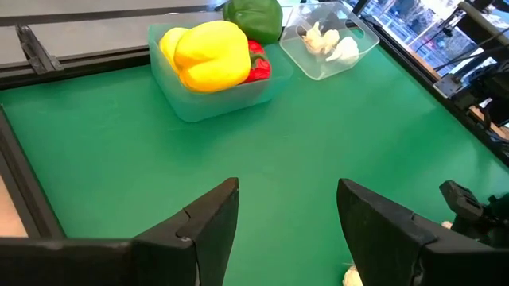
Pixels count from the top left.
Q: Determine the axial distance between the fingertips and the small green pepper located at (255,14).
A: 11.7 inches
Q: If the end effector should aim straight at the small green pepper located at (255,14), what in-plane move is needed?
A: 0.5 inches to the left and 4.1 inches up
Q: Relative to where the hand is now, is the teal bin located at (196,106) left or right?
A: left
